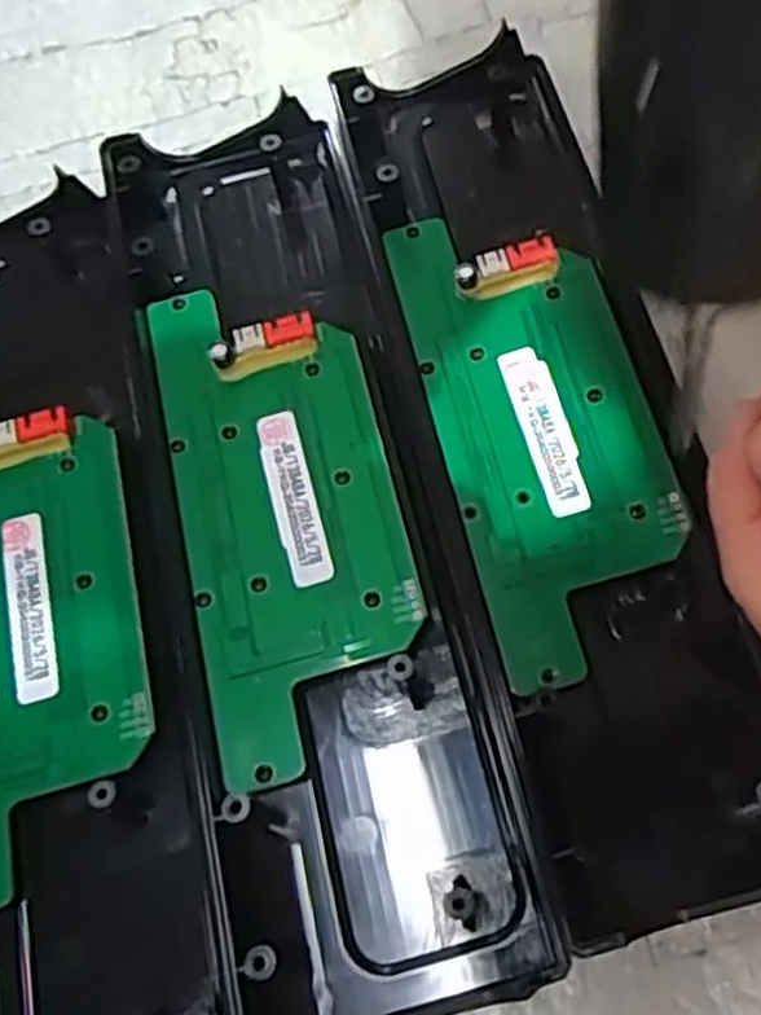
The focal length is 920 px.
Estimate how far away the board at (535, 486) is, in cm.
23.8
